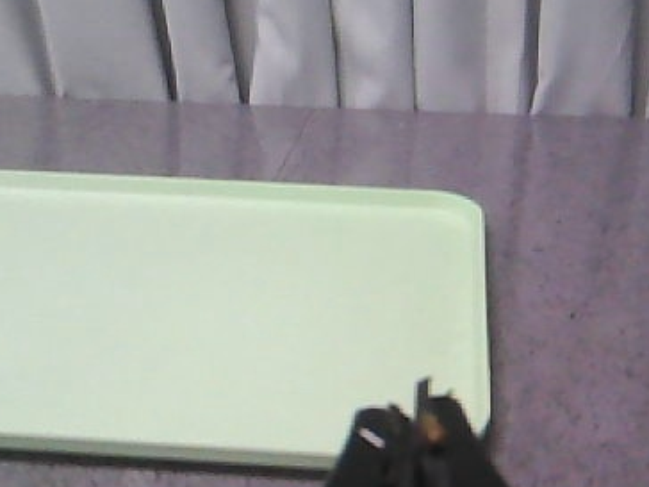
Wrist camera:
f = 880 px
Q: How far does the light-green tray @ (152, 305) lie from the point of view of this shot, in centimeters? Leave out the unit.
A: 45.0
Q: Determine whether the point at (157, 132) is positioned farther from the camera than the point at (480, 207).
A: yes
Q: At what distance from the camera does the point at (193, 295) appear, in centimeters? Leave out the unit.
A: 45.9
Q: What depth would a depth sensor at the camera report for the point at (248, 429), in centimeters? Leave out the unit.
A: 35.7
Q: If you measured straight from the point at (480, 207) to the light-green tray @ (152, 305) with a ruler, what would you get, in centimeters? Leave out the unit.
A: 23.2
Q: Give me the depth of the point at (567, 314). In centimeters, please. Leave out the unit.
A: 43.8
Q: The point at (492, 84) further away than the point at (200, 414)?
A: yes
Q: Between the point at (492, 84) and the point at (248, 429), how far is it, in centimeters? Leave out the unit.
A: 49.7
